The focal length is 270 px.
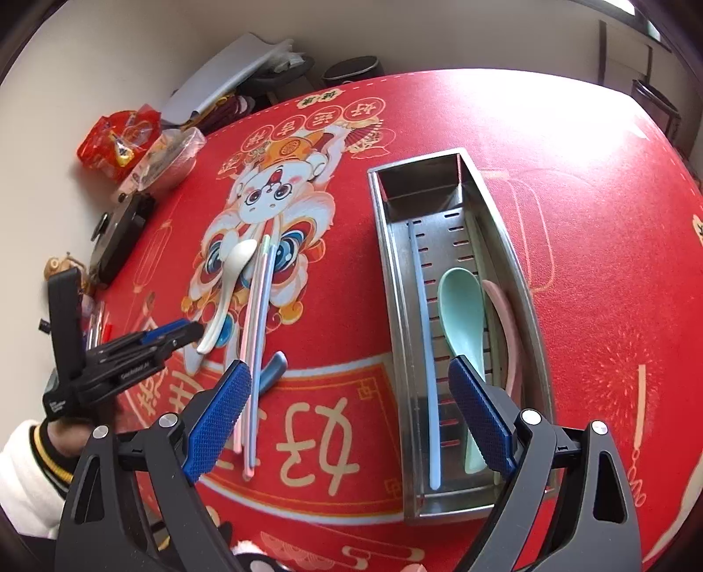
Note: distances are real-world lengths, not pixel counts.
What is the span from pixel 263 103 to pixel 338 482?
1179 millimetres

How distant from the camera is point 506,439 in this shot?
6.3 centimetres

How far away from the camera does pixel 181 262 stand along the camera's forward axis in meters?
0.364

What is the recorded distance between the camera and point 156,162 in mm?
484

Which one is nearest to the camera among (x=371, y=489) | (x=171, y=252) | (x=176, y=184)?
(x=371, y=489)

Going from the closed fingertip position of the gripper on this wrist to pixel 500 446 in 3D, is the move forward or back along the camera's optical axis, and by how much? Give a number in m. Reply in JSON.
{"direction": "back", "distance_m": 0.066}

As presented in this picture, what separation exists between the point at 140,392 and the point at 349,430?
12.66 inches

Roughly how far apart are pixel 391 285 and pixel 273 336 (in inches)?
5.03

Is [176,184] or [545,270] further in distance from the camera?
[176,184]

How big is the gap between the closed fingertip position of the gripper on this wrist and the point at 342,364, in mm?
88

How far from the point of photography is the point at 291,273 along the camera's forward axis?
273mm

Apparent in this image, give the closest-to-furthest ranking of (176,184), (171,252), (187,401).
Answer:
(187,401)
(171,252)
(176,184)

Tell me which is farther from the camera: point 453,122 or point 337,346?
point 453,122

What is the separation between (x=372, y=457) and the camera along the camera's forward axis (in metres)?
0.176

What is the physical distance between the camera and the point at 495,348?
0.570 feet

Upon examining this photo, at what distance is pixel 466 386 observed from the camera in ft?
0.313

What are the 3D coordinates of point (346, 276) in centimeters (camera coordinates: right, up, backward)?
(0.0, 1.4, -24.8)

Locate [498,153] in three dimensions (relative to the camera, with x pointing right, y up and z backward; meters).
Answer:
(0.173, 0.159, -0.246)

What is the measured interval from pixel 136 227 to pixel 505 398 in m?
0.695

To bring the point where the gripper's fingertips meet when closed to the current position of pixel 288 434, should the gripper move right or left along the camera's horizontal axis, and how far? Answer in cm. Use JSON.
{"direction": "left", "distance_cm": 5.0}

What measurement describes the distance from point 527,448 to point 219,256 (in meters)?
0.362

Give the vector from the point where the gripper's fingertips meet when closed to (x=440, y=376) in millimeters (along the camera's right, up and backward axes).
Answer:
(67, -25, -54)

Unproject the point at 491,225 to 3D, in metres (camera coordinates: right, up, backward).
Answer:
(0.112, 0.051, -0.185)

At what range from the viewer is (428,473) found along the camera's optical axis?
155 millimetres

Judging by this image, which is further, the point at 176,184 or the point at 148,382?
the point at 176,184

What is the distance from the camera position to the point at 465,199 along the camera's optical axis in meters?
0.234

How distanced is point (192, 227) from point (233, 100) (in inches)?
24.40
